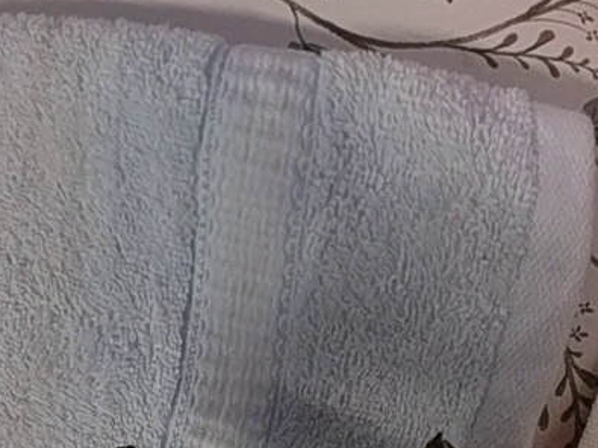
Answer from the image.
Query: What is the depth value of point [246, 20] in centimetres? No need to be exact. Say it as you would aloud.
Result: Twelve centimetres
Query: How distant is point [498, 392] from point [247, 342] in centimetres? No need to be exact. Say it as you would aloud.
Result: Six centimetres
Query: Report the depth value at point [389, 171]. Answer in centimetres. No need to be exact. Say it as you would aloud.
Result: Ten centimetres
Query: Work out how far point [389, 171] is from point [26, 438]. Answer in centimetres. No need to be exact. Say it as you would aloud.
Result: Eleven centimetres
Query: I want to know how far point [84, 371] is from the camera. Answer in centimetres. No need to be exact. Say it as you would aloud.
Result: Twelve centimetres
